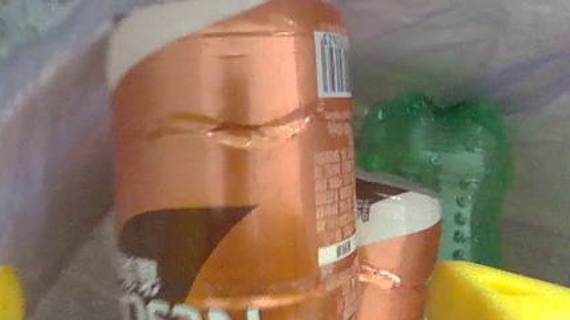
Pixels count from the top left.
<question>Sideways distance, fingertips to the green bottle? Use centimeters.</question>
<answer>Right 9 cm</answer>
<question>Is the gripper going to be short of the green bottle even after moving 17 cm in the direction it points? True or false?</question>
<answer>False</answer>
